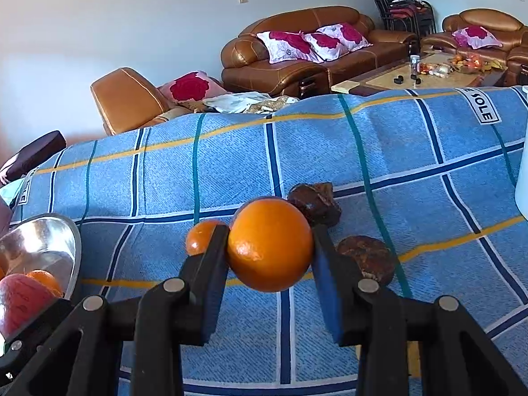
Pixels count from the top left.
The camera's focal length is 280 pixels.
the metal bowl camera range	24.1 cm
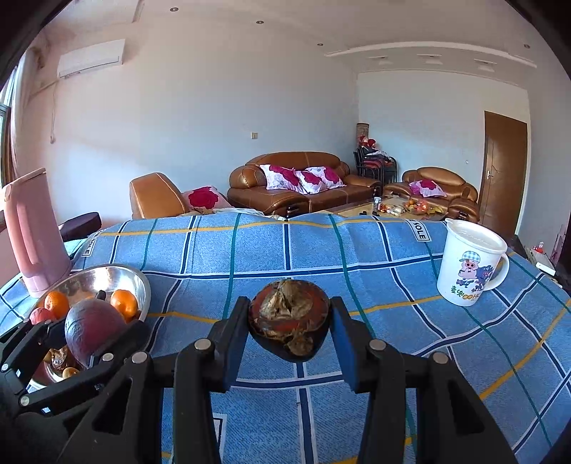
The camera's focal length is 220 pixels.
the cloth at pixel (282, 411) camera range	13.4 cm
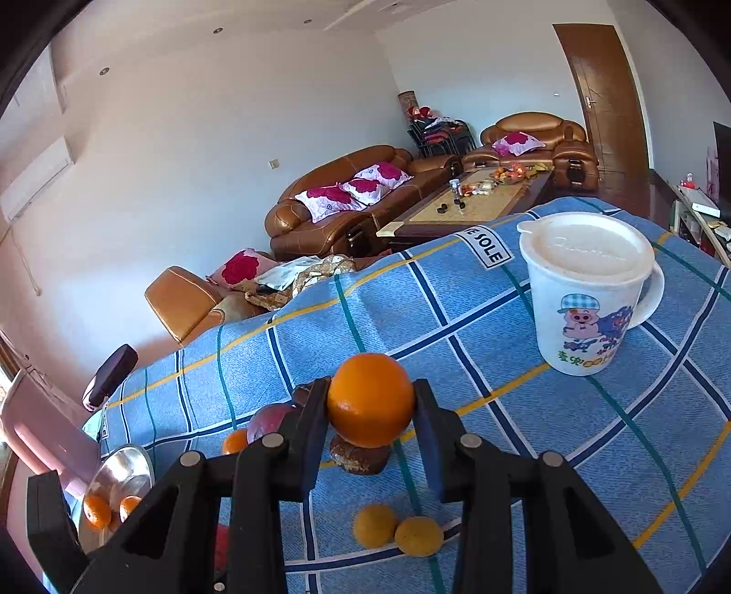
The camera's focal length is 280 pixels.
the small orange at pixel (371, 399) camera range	9.7 cm
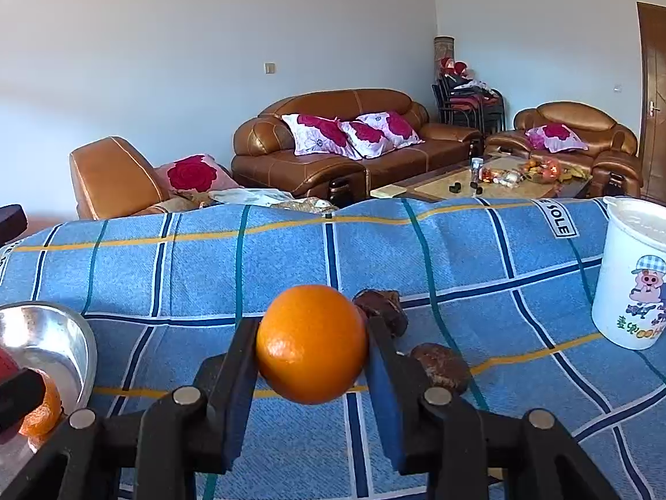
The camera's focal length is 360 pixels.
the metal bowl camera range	24.4 cm
